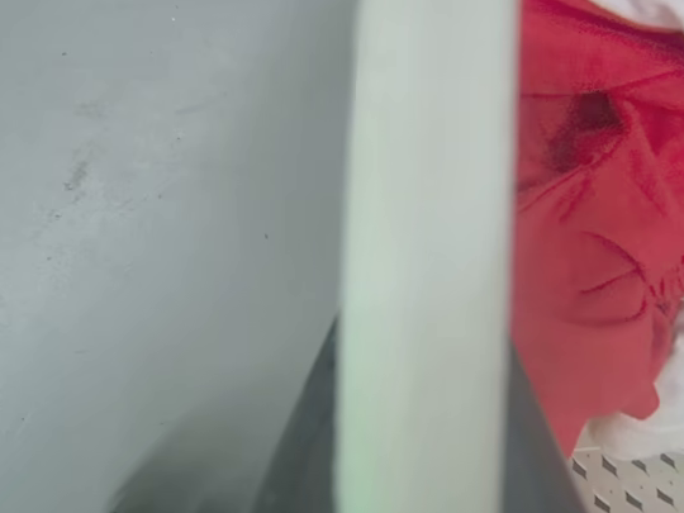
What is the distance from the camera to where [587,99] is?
16.6cm

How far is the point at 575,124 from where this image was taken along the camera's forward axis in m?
0.17

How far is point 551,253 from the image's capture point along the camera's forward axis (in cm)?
15.9

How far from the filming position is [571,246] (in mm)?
156

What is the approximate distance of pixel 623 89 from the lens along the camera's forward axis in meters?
0.15

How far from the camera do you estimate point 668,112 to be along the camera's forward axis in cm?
15.5

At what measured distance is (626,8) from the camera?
5.82 inches

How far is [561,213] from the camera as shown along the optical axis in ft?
0.52
